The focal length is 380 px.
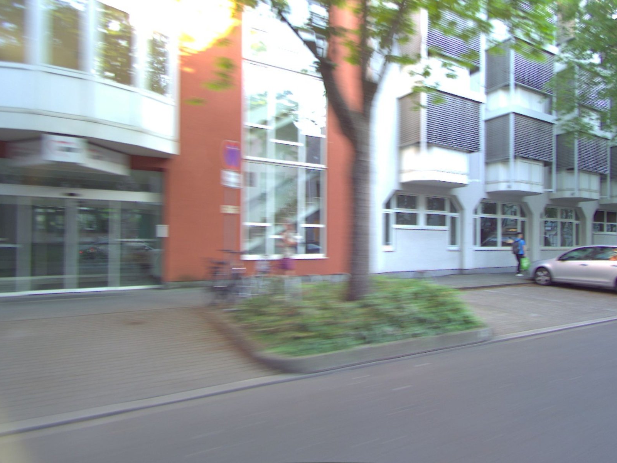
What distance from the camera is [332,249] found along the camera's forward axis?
1252 centimetres

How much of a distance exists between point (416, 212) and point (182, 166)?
28.0 ft

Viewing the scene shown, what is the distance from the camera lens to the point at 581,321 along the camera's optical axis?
7.11 metres

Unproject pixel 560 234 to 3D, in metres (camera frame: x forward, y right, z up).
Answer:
(20.51, 14.13, -0.14)

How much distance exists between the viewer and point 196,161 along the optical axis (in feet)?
34.6

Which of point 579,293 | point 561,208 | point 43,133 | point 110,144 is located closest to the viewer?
point 43,133

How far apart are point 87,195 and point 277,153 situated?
606 centimetres

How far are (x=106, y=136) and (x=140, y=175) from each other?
12.0 feet

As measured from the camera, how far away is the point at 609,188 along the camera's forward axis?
1937 centimetres

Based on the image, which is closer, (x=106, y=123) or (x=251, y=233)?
(x=106, y=123)

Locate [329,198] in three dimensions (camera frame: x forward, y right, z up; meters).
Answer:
(12.47, 0.68, 1.05)

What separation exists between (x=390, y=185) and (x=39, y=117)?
988 cm

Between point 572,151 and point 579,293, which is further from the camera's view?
point 572,151

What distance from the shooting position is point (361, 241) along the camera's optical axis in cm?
575

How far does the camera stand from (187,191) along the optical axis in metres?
10.5

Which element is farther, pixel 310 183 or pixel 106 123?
pixel 310 183

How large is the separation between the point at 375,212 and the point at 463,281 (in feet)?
12.0

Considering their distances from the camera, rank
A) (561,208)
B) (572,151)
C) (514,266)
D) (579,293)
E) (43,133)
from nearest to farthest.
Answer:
(43,133) → (579,293) → (514,266) → (572,151) → (561,208)

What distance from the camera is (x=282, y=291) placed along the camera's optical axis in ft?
19.1

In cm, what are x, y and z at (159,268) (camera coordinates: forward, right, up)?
(1061, -404, -98)

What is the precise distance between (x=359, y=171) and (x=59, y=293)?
7.77 m

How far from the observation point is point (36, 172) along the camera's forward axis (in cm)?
1169

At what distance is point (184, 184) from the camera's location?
34.3ft
